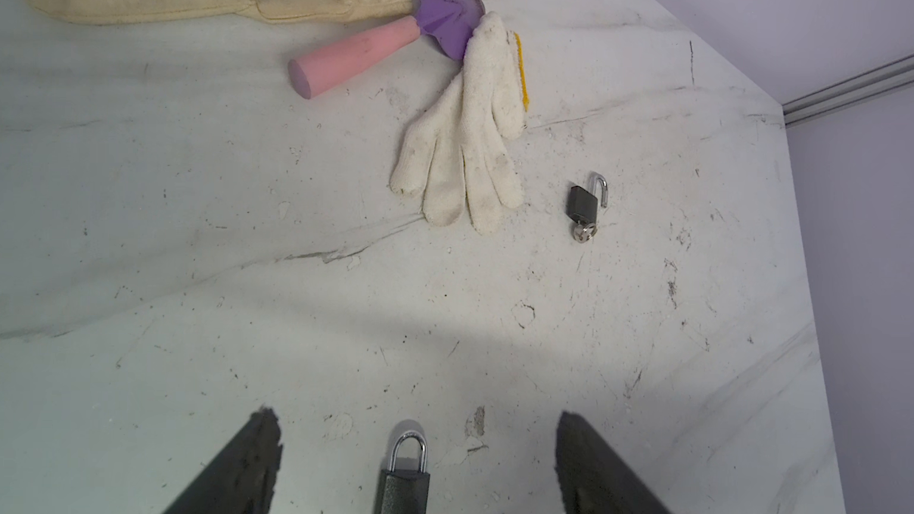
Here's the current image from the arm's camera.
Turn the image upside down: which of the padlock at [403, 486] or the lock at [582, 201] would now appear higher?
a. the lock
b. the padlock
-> b
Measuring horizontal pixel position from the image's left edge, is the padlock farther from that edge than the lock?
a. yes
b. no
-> b
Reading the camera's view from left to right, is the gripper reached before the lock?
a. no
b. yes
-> b
